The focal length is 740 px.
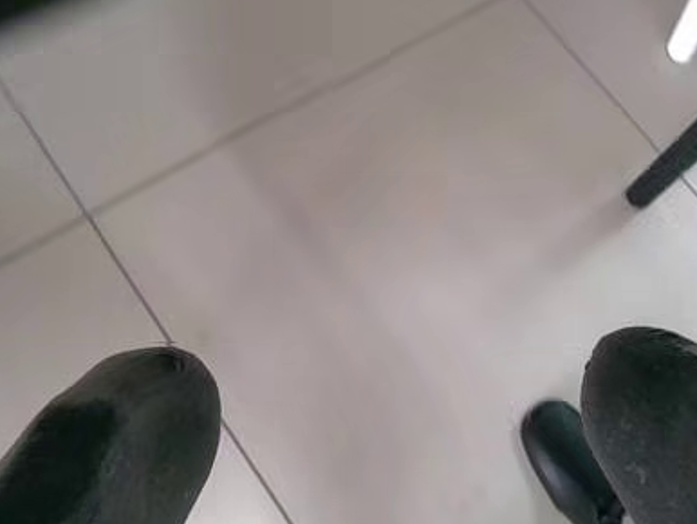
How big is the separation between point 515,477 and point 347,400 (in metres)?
0.173

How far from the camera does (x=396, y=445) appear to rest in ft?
2.213

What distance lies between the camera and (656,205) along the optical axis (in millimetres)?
820

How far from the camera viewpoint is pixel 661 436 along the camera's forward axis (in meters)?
0.083

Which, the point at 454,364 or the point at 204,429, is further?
the point at 454,364

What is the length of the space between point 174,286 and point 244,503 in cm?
22.2

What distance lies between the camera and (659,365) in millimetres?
87

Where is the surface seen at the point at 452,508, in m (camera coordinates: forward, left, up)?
(0.656, -0.094, -0.225)

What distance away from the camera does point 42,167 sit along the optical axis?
0.765m

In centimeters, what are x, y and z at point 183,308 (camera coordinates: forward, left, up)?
(71.0, 16.1, -4.5)

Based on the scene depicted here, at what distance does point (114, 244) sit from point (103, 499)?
0.699 m

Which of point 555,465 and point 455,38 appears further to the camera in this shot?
point 455,38

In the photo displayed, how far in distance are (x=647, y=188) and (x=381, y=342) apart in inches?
13.56

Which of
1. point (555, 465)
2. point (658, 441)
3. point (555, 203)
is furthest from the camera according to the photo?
point (555, 203)

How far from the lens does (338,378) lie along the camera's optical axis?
69.8cm

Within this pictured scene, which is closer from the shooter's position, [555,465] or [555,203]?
[555,465]

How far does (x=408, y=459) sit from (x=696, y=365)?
0.612m

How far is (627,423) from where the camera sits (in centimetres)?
9.2

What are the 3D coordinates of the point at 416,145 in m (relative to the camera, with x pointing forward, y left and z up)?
(0.841, -0.075, 0.131)

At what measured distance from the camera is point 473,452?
68.0 centimetres

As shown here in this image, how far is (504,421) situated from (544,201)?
259 mm

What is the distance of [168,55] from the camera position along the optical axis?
0.850 meters

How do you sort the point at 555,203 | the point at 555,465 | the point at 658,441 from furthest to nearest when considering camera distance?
the point at 555,203 > the point at 555,465 > the point at 658,441
